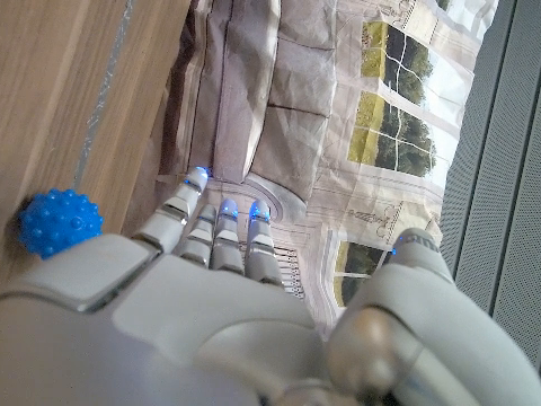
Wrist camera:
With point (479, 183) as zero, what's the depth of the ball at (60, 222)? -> -117.2 centimetres.
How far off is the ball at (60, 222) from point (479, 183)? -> 171.3 centimetres.
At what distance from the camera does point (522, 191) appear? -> 120.8 centimetres.
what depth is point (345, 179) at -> 62.0 centimetres.
